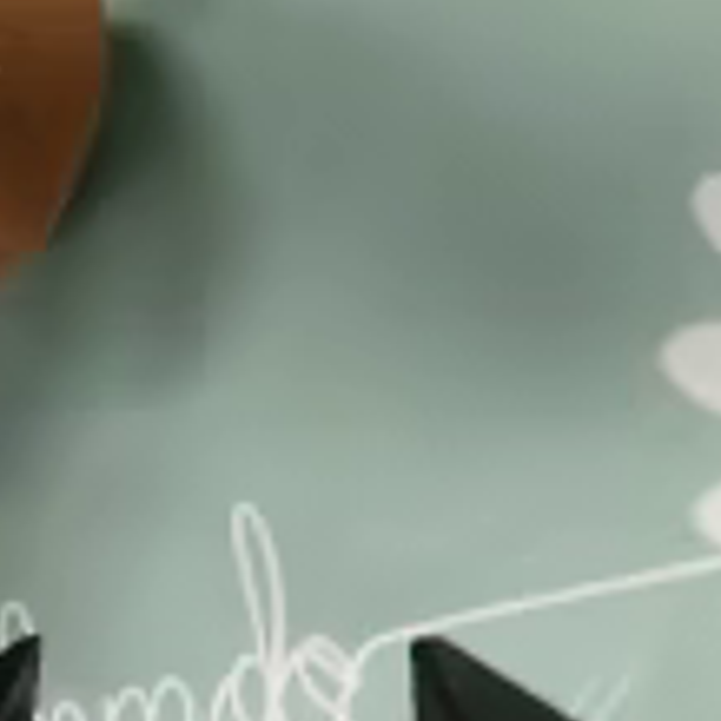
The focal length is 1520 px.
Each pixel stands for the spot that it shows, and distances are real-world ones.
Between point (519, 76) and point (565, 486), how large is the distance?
2.29 inches

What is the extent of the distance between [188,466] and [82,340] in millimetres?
28

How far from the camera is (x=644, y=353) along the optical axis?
0.20m

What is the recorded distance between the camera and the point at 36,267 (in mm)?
253

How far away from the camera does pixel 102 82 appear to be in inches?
8.70

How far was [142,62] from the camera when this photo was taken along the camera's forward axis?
22.6 cm

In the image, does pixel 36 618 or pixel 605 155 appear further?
pixel 36 618

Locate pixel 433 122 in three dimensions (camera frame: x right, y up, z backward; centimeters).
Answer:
(1.0, 3.2, -20.5)

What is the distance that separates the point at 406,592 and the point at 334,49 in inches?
3.36

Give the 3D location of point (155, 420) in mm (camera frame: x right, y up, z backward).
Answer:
(-35, -10, -254)

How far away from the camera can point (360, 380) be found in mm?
228

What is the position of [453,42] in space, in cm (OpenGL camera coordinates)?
(1.2, 4.1, -19.9)

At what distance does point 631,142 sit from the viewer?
0.631 feet

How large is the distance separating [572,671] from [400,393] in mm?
49

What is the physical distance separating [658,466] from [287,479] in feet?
0.20

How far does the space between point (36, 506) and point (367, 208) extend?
9.9 centimetres

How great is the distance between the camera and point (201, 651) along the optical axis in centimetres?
26.8

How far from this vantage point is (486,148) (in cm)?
20.3

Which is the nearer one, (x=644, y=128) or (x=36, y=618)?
(x=644, y=128)

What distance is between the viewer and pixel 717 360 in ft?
0.65
